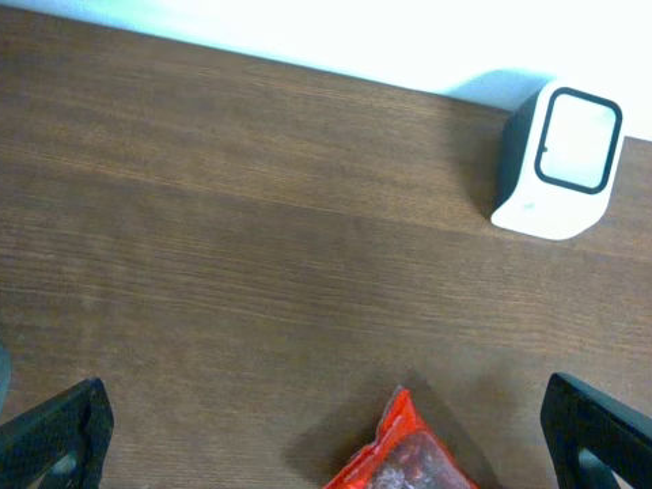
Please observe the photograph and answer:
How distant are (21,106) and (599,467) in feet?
1.53

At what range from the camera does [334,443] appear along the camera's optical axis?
354 mm

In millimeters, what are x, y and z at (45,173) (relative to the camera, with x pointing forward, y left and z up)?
(371, 236, 60)

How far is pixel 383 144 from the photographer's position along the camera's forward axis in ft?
1.43

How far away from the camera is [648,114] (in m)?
0.46

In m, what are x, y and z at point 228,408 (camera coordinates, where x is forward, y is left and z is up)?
(0.347, 0.076, -0.129)

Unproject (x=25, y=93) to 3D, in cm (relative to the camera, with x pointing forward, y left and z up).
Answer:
(38.7, 26.4, 13.3)

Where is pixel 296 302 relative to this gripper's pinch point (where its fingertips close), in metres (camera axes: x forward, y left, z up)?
(0.284, 0.025, -0.016)

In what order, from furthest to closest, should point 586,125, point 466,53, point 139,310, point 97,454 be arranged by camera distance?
point 466,53 > point 586,125 > point 139,310 > point 97,454

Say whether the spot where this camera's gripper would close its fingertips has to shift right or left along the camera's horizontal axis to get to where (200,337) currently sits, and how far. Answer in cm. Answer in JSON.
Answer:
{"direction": "left", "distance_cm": 10.2}

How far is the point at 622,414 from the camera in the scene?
74mm

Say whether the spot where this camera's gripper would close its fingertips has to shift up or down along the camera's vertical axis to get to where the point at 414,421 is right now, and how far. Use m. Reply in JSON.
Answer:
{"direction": "down", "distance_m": 0.107}

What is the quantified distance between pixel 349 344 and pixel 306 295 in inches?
2.20

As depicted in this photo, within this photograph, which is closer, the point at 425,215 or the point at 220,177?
the point at 220,177

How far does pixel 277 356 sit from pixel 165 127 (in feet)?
0.75

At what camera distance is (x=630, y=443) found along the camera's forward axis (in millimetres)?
68

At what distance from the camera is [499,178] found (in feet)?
1.45

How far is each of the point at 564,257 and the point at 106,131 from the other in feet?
1.48

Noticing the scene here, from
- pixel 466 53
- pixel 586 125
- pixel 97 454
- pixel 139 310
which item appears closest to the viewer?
pixel 97 454

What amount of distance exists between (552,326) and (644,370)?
0.341 ft

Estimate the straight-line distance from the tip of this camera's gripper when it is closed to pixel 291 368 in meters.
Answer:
0.28

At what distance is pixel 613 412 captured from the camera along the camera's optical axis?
74 millimetres

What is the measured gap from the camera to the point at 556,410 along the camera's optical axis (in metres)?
0.09

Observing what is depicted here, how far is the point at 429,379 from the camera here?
381 mm

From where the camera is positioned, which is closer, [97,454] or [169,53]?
[97,454]

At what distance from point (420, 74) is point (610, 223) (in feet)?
0.83
